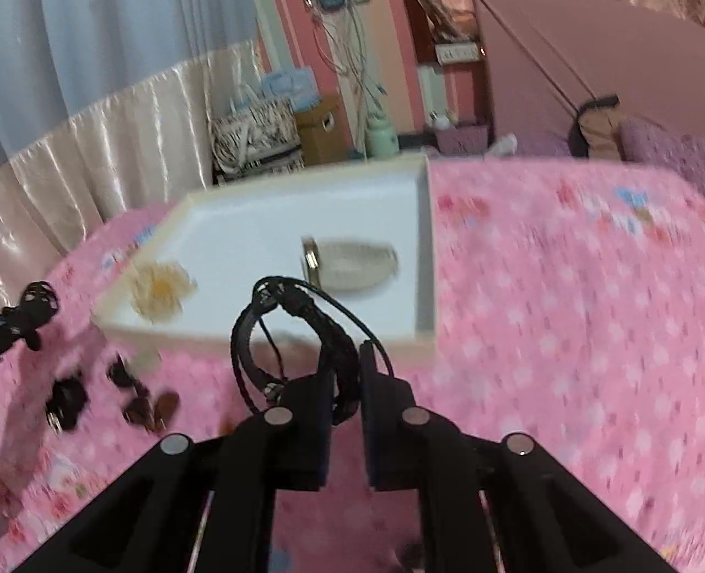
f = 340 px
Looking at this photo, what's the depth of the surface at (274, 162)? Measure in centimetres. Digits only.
89
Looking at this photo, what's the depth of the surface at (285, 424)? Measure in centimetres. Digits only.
7
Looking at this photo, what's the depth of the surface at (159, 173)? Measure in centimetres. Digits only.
70
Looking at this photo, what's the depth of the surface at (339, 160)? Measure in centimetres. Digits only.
117
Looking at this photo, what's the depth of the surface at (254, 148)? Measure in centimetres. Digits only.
85
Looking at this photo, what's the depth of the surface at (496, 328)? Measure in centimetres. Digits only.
22
